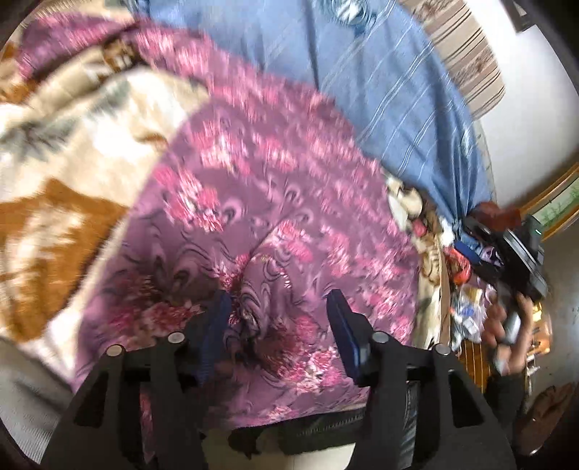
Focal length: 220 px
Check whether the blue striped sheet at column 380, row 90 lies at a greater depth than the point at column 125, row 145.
Yes.
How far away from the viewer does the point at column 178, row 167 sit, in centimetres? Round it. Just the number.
15
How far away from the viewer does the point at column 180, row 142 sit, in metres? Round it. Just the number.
0.16
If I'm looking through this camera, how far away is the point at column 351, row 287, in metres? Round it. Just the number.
0.22
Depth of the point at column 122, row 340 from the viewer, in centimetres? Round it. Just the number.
9
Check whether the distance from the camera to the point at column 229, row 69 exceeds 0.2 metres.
Yes.
